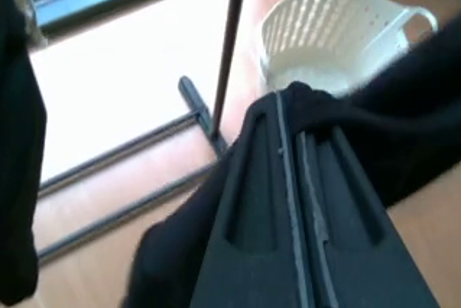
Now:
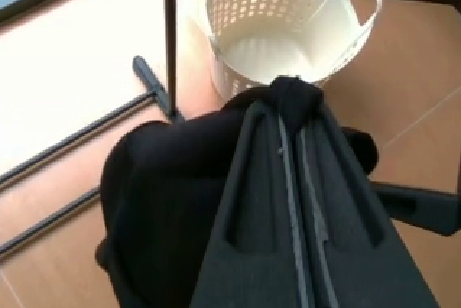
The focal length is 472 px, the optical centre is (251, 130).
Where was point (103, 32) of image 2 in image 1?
[153, 49]
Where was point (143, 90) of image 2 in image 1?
[187, 110]
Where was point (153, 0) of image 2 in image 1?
[209, 20]
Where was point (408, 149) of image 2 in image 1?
[452, 193]
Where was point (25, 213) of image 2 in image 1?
[59, 223]
